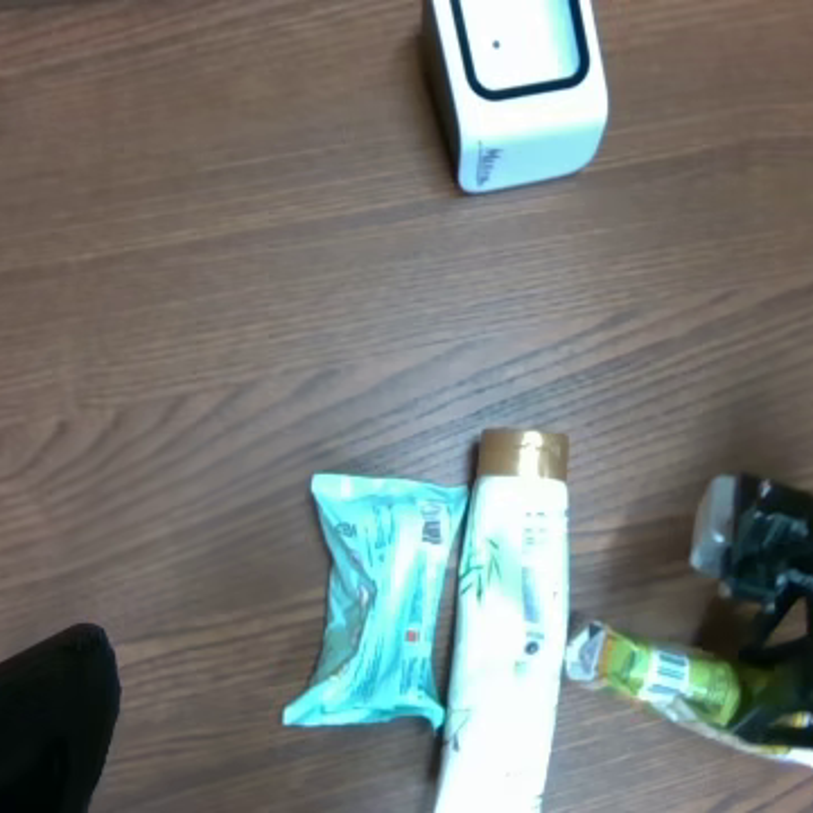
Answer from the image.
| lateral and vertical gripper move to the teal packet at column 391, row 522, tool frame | Left by 2 in, down by 6 in |
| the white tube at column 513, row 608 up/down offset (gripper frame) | Down by 7 in |
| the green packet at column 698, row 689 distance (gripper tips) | 12 in |
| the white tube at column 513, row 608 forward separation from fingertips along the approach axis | 8 in |
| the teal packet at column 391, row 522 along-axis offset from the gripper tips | 10 in |
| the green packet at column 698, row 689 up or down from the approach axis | Down |
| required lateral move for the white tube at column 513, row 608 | Right |
